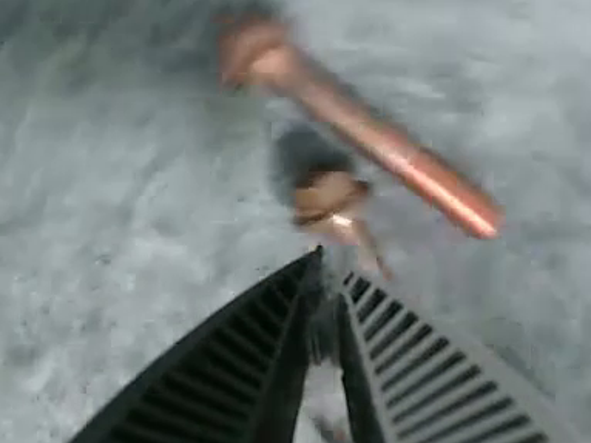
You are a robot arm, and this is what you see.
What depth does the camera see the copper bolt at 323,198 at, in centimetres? around 15.9 cm
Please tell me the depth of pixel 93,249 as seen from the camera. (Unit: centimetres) around 17.6 cm
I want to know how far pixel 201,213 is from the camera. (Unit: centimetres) around 17.4 cm
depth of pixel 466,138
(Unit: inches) around 6.6 in
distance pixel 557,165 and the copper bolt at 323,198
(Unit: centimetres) around 5.9 cm
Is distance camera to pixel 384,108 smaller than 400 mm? yes
